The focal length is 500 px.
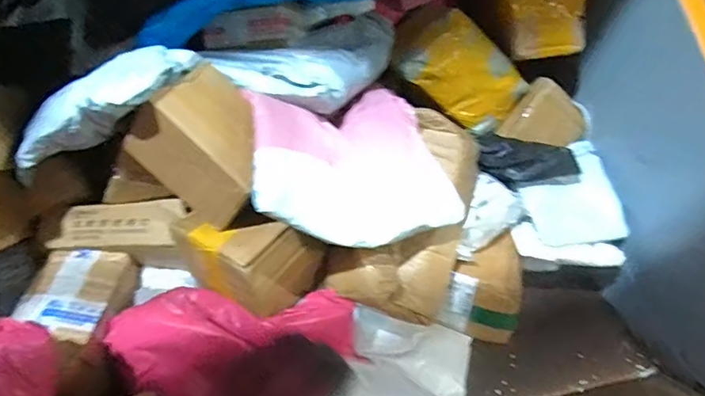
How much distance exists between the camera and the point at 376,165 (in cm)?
61.1

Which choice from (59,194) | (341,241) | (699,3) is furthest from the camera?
(59,194)

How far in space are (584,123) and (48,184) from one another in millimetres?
812

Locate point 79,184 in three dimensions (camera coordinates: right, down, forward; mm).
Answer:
(-402, -19, 748)

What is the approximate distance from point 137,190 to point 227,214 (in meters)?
0.197

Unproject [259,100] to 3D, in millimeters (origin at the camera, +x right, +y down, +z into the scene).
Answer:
(-103, -108, 560)

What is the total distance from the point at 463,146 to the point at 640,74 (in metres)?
0.284

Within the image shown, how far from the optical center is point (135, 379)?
63.6cm

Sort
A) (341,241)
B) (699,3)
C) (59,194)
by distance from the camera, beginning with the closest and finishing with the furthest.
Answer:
(341,241)
(699,3)
(59,194)

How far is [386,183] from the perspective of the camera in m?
0.601

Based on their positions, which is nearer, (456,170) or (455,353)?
(456,170)

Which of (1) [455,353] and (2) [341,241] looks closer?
(2) [341,241]

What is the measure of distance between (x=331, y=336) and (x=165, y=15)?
44.3 centimetres

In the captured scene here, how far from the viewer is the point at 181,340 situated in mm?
615

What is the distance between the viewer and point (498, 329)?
75.3 centimetres

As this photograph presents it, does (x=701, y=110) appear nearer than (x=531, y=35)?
Yes

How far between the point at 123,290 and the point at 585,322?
0.698 meters

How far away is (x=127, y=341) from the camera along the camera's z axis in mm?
627

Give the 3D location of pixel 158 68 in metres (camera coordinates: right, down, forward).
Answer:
(-0.197, -0.131, 0.514)

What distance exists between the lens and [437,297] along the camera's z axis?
66.6 cm

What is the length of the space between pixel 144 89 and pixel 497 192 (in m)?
0.477

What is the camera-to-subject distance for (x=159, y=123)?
0.523 metres

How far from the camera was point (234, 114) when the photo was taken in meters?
0.560
